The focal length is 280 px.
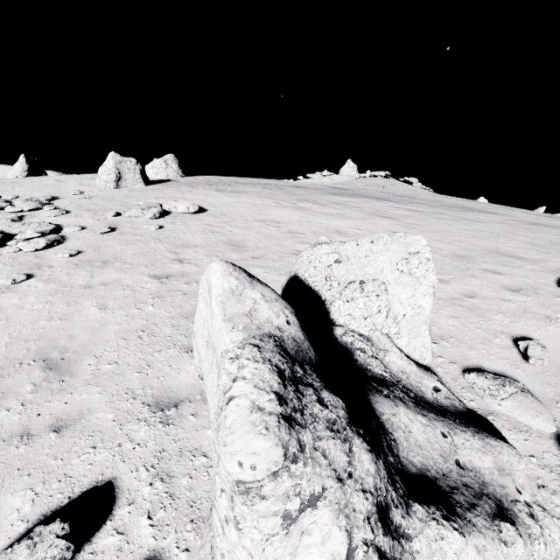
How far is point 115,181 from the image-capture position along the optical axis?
19141 mm

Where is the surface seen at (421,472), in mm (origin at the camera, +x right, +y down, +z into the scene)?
(1317, 1790, 2609)

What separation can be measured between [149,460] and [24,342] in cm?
392

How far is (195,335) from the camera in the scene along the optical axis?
3.00 metres

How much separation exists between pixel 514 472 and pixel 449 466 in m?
0.88

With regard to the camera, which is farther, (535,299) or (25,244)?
(25,244)

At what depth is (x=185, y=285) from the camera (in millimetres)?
7246

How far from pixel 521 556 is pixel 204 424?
11.2 feet

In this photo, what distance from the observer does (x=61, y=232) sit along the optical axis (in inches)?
428

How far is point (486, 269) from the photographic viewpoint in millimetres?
8211

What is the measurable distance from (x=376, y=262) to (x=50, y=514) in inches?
212

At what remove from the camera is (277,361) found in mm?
2115

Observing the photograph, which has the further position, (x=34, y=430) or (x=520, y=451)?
(x=34, y=430)

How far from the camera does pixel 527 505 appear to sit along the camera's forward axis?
8.88 ft

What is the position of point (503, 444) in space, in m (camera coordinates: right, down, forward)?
(2.59, 1.91, 3.24)

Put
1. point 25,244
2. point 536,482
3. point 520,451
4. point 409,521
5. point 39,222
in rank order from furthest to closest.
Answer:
point 39,222, point 25,244, point 520,451, point 536,482, point 409,521

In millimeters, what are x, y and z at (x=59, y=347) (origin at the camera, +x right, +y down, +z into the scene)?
(-4143, 1271, 5250)

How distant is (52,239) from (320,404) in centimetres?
1153

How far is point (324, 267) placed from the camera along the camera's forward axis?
5223 mm

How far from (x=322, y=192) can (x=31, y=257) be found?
17.6 m

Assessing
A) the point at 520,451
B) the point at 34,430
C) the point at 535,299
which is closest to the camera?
the point at 520,451

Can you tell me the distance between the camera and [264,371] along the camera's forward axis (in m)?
1.96

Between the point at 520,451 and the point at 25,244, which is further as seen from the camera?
the point at 25,244
